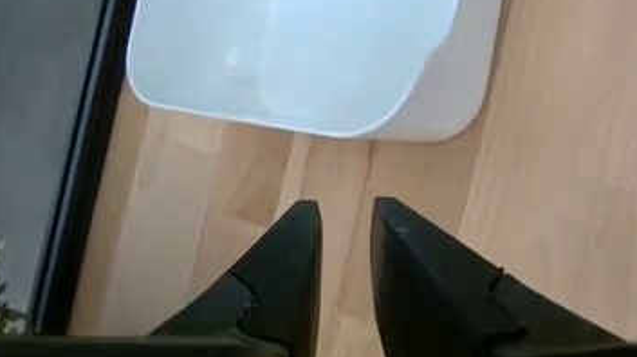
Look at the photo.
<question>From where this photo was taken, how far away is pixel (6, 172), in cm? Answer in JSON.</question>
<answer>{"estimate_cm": 202.5}</answer>
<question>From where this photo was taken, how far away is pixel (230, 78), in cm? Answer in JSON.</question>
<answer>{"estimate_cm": 29.6}</answer>
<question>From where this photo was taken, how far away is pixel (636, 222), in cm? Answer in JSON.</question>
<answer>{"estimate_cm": 21.6}</answer>
